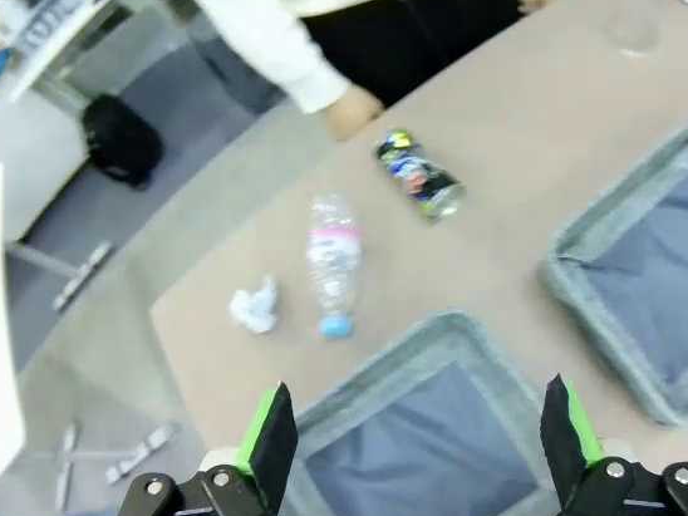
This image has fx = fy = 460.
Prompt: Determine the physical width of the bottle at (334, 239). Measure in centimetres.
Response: Approximately 5.4 cm.

